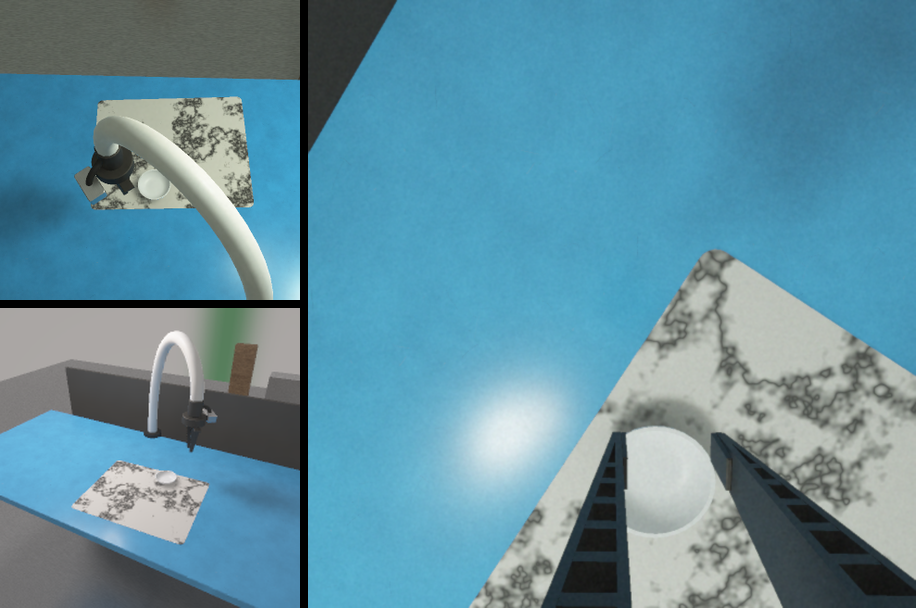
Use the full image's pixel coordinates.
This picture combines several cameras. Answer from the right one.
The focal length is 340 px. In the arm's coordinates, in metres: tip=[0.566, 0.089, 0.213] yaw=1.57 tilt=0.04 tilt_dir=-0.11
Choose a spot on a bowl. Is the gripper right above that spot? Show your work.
Bowl: at (667, 481)
Going straight down, the gripper lands at: (640, 350)
Error right in the picture ≈ 0.021 m
Error up in the picture ≈ -0.100 m
Picture right, in the arm's axes = (cos(yaw), sin(yaw)) = (cos(1.57), sin(1.57)) = (0.001, 1.000)
Picture up, in the arm's axes = (-sin(yaw), cos(yaw)) = (-1.000, 0.001)
Move = error right × picture right + error up × picture up = 0.021 × (0.001, 1.000) + (-0.100) × (-1.000, 0.001) = (0.100, 0.021) m
Target = tip + move = (0.566, 0.089) + (0.100, 0.021) = (0.666, 0.110) m
Length of the move = √(0.100² + 0.021²) = 0.102 m
Lined up (within 0.02 m)? 0.102 ≥ 0.02, so no
